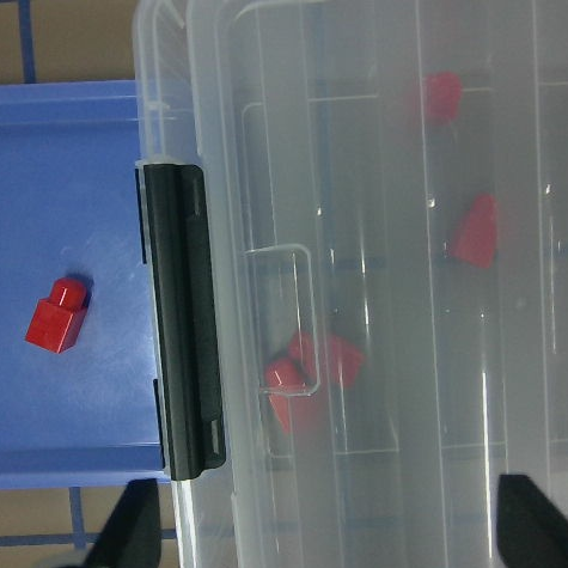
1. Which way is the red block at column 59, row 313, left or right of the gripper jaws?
I'm going with left.
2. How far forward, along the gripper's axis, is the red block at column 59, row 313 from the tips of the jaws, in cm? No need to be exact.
Looks like 29 cm.
